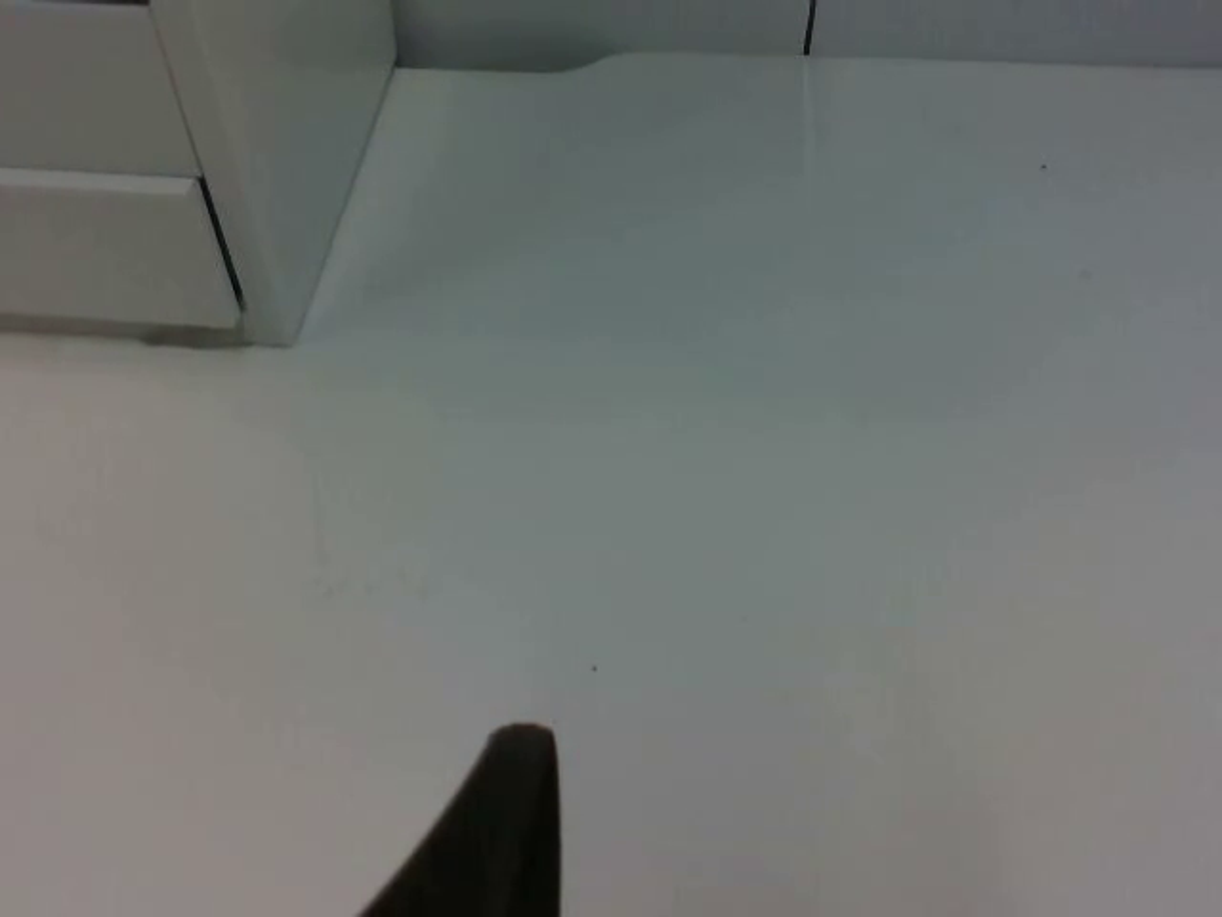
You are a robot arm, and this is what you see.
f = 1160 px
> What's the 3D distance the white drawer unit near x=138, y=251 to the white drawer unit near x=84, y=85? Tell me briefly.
Estimated: 7.8 cm.
